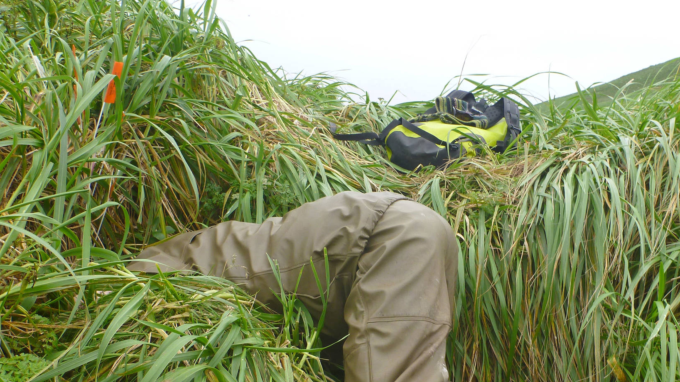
The waterproof trousers at [389, 328] lies at a distance from the backpack at [445, 131] of about 1.12 m.
Of the waterproof trousers at [389, 328] and the backpack at [445, 131], the shallower in depth is the waterproof trousers.
In the real world, the longest dimension of the backpack at [445, 131] is about 0.72 m.
